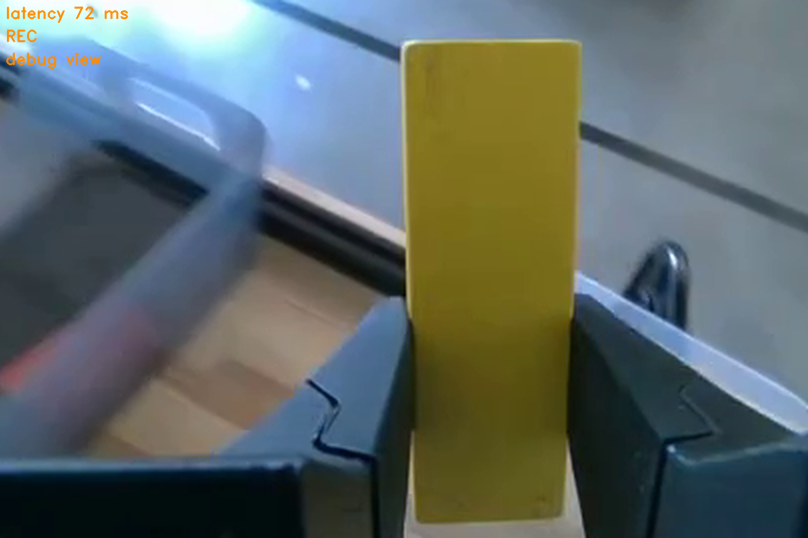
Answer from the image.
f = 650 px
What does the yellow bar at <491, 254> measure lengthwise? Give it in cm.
roughly 7.2 centimeters
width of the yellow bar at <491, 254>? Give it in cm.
roughly 2.4 centimeters
